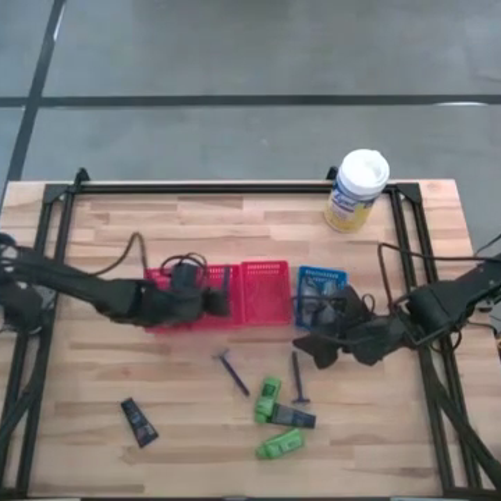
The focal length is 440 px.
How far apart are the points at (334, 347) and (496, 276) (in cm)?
27.0
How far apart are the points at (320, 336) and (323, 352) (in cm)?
2.8
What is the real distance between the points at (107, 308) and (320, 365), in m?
0.37
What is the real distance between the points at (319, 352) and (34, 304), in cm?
57.3
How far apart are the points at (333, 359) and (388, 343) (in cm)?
11.9
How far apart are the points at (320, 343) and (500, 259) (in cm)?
30.2
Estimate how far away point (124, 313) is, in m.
0.78
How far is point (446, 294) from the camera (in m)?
0.68
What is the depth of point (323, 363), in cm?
73.7
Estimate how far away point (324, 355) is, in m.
0.73
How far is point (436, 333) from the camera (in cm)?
67.3
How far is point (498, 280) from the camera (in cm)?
66.8
